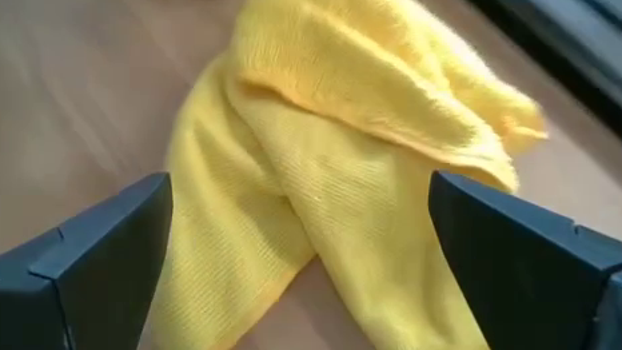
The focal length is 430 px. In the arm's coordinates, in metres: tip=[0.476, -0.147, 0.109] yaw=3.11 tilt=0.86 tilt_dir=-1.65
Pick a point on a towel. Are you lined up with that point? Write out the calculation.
Towel: at (351, 142)
Going straight down, the gripper lands at: (278, 261)
Gap right in the picture ≈ 0.035 m
Gap up in the picture ≈ 0.054 m
Picture right, in the arm's axes = (cos(yaw), sin(yaw)) = (cos(3.11), sin(3.11)) = (-1.000, 0.032)
Picture up, in the arm's axes = (-sin(yaw), cos(yaw)) = (-0.032, -1.000)
Move = gap right × picture right + gap up × picture up = 0.035 × (-1.000, 0.032) + 0.054 × (-0.032, -1.000) = (-0.037, -0.053) m
Target = tip + move = (0.476, -0.147) + (-0.037, -0.053) = (0.439, -0.200) m
Length of the move = √((-0.037)² + (-0.053)²) = 0.065 m
Lined up (within 0.02 m)? 0.065 ≥ 0.02, so no
